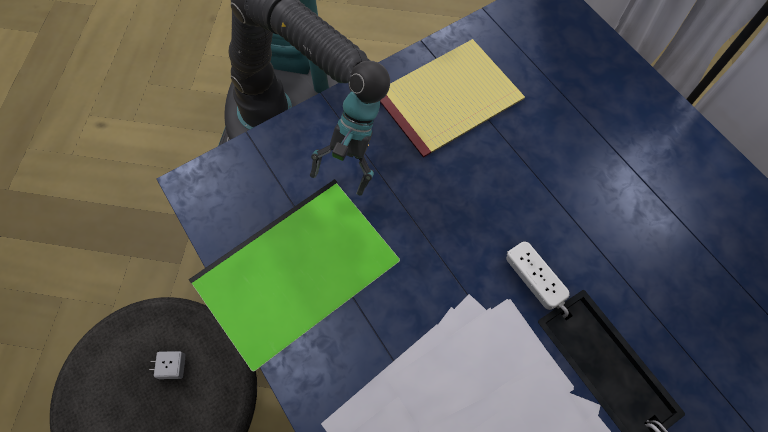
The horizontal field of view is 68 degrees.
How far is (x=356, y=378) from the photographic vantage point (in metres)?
1.119

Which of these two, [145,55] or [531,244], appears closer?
[531,244]

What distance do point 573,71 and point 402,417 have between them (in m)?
0.918

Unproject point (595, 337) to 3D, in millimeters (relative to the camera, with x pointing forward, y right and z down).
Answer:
(1152, 426, 245)

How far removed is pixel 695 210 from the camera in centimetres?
126.2

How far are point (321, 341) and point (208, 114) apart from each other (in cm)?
140.2

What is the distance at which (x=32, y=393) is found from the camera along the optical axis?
183.1cm

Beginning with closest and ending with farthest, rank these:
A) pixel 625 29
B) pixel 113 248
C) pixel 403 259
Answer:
pixel 403 259 < pixel 625 29 < pixel 113 248

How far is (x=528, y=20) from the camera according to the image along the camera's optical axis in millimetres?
1478

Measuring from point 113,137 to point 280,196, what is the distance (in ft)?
4.156

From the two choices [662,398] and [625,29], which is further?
[625,29]

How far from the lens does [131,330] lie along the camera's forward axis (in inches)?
57.49

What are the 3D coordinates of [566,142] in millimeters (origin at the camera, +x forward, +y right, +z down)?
(1332, 425, -171)

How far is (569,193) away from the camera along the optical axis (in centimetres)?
127.9

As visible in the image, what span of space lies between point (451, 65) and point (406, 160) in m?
0.287

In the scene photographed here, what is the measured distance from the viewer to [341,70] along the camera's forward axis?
3.527 feet

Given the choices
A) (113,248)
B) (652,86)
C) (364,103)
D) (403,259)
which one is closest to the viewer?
(364,103)

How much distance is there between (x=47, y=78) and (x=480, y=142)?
1.916m

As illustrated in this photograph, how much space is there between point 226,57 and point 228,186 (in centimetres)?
126.3

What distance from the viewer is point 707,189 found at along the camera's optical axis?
1.282 metres

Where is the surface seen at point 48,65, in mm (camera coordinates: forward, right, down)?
(2350, -1380, -619)

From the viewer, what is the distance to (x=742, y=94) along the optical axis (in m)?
1.310
